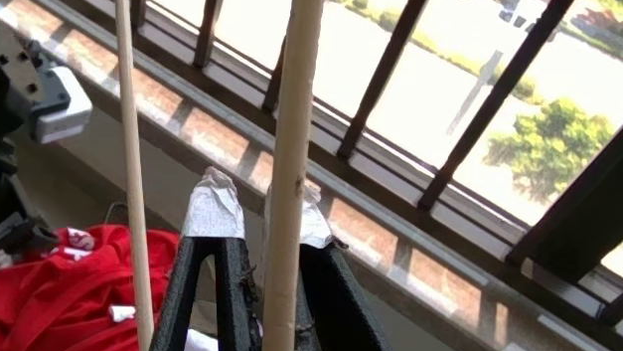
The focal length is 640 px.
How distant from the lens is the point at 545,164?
2.744 feet

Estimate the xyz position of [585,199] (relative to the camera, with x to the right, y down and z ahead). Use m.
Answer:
(0.301, 0.029, 0.788)

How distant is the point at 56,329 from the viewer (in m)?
0.523

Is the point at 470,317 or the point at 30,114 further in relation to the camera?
the point at 470,317

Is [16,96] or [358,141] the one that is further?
[358,141]

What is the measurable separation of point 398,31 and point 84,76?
47.0 cm

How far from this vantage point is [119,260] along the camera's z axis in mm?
611

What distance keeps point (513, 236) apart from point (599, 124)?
180 mm

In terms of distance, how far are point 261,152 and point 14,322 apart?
1.595ft

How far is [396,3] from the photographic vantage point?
79.6 cm

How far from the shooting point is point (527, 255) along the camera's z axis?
84.6 centimetres

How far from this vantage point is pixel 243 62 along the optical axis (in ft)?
3.142

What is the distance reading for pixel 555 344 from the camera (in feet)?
2.769

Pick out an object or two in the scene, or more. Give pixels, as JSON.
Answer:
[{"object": "hanger", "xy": [295, 110]}]

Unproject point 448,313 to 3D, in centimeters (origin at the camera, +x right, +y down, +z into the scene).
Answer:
(16.6, 17.2, 83.5)

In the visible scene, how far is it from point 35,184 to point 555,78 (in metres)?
0.838

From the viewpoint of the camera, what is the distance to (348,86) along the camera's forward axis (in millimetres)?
895
